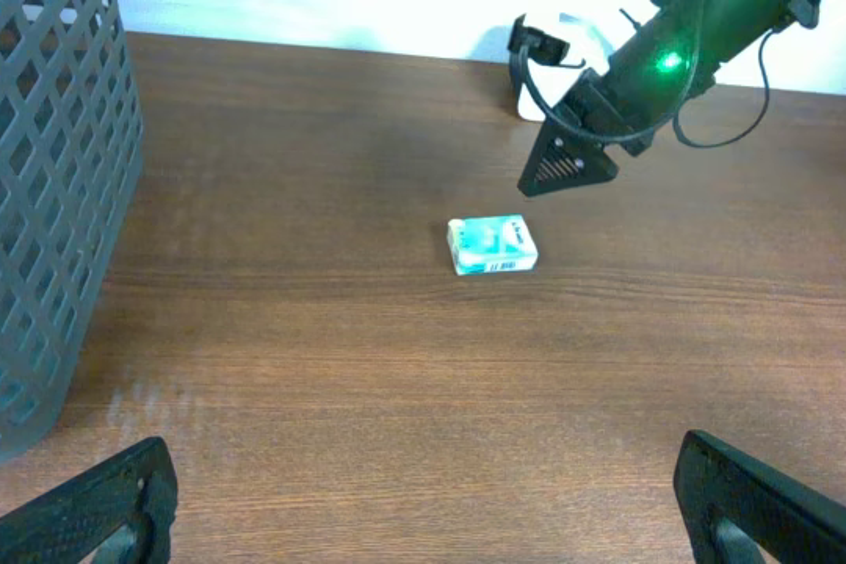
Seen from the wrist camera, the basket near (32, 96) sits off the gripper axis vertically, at 0.043 m up.
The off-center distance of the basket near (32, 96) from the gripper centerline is 0.218 m left.
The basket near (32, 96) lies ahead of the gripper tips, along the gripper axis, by 0.222 m.
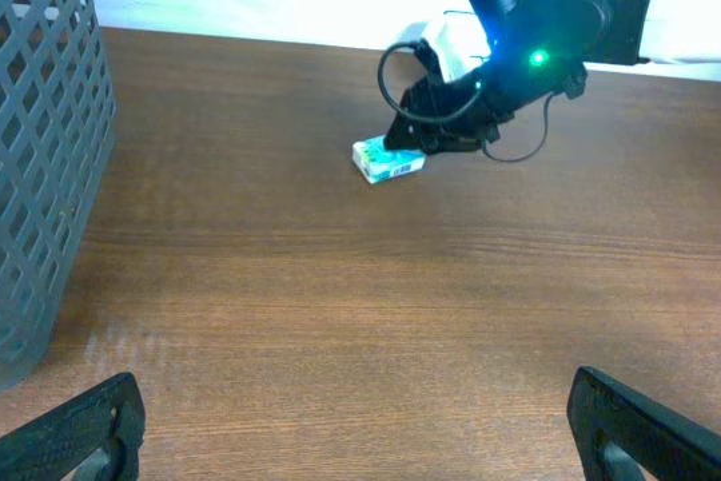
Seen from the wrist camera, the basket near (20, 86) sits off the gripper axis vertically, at 0.040 m up.
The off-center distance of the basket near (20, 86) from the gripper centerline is 0.219 m left.
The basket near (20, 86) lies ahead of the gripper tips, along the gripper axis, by 0.222 m.
